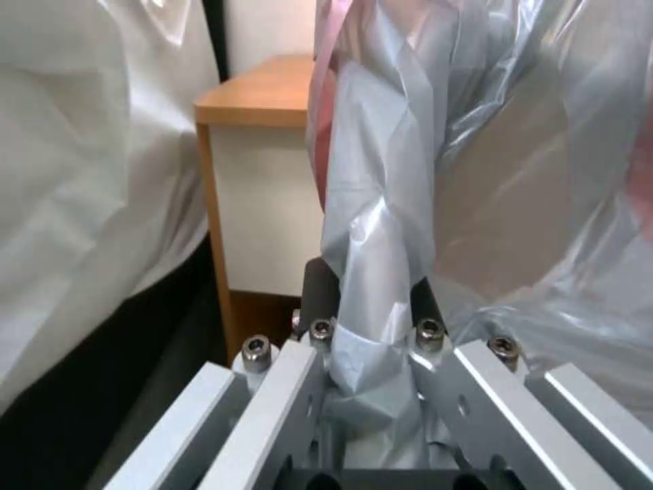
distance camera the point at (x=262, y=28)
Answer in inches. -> 23.2 in
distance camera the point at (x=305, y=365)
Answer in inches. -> 3.3 in
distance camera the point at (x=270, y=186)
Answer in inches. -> 13.1 in
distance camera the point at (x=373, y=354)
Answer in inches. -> 3.7 in
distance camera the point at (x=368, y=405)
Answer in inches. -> 3.6 in
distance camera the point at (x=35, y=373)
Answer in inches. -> 8.2 in
